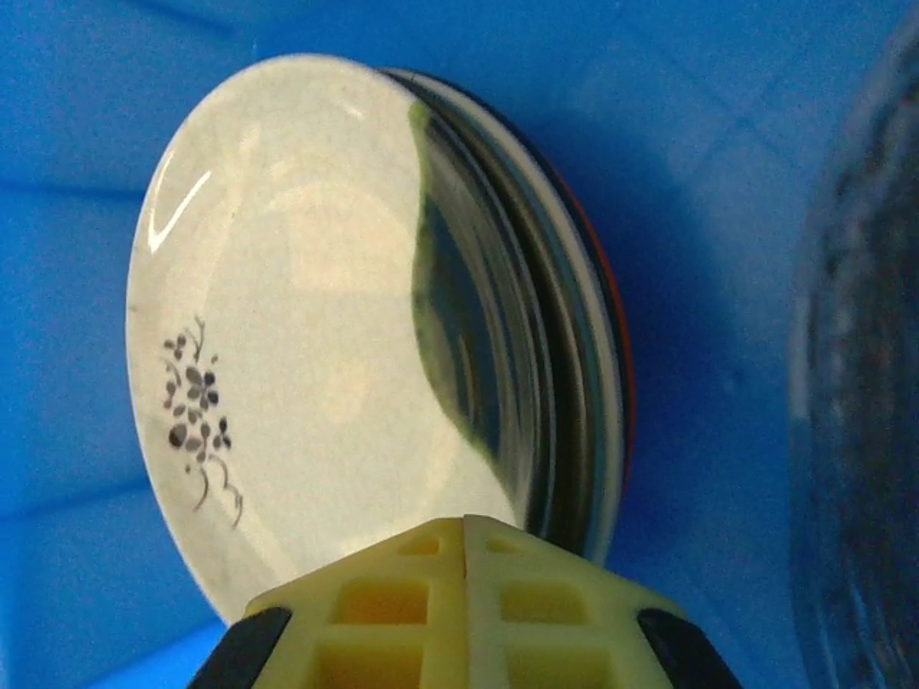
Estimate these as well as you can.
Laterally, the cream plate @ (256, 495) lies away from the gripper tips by 62 millimetres to the left.
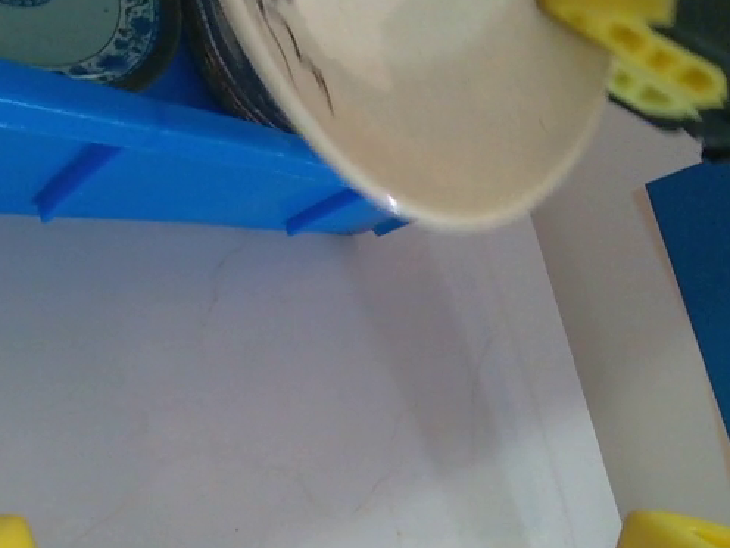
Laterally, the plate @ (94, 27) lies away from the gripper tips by 98 millimetres to the left.
